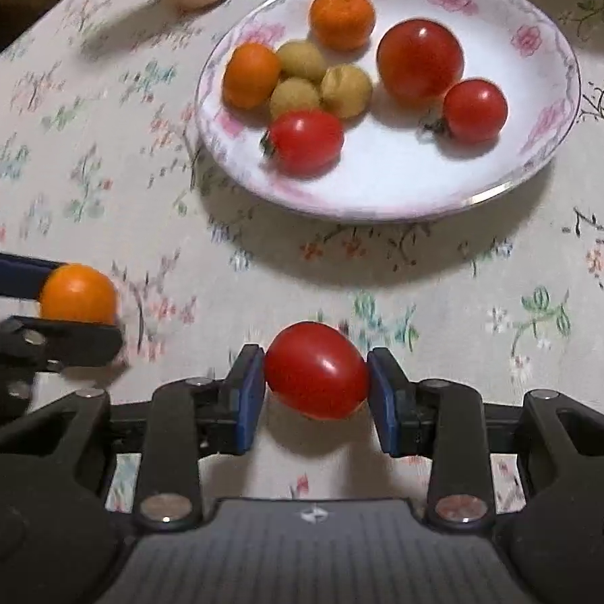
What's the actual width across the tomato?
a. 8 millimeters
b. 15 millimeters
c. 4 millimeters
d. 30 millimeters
d
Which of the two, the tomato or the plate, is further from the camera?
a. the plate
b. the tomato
a
